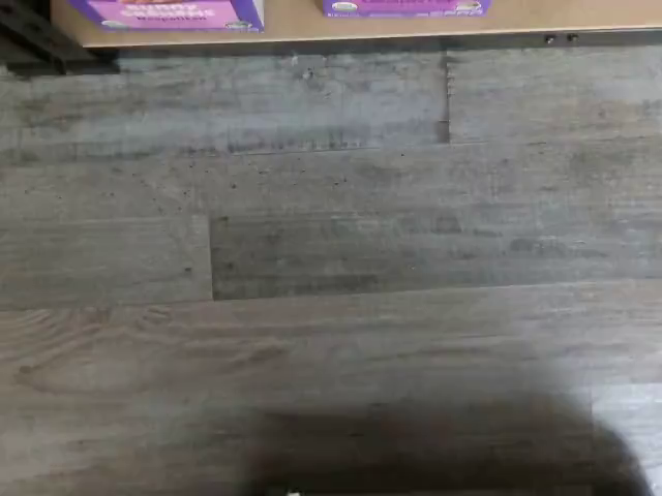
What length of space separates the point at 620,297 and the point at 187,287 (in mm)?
424

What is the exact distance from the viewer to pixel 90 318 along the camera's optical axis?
0.623 m

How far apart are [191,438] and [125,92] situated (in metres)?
0.349

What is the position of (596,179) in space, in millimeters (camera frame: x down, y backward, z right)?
(-78, -609, 249)

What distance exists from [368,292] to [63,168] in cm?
32.6

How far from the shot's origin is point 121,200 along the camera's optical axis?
0.620m

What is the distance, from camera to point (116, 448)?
2.051ft

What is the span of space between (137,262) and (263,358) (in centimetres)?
15.7

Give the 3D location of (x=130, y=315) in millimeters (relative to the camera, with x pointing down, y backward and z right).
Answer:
(56, -622, -208)

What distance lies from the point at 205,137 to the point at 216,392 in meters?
0.252

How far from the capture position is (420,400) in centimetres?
61.6

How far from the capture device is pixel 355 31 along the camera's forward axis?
0.546 meters

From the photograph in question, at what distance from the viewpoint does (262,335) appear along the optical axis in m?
0.619

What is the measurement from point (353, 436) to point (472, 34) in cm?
39.2

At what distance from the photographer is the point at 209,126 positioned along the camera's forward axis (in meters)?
0.618

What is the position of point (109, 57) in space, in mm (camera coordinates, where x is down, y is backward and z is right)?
(-192, -597, -219)

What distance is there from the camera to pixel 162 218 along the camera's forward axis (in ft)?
2.033

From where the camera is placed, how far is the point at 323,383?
2.028ft
